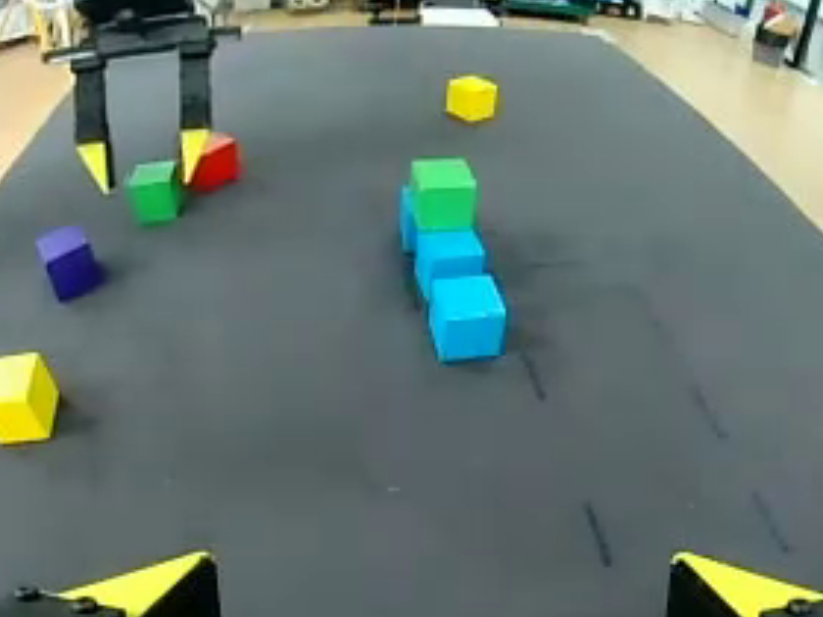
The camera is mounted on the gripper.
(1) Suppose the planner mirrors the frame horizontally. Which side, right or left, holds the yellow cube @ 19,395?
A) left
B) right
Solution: B)
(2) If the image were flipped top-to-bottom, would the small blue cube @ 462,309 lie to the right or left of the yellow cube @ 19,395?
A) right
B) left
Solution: A)
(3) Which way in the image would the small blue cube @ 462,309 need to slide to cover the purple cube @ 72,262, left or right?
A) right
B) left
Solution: B)
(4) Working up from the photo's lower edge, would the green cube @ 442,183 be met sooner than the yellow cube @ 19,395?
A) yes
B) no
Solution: B)
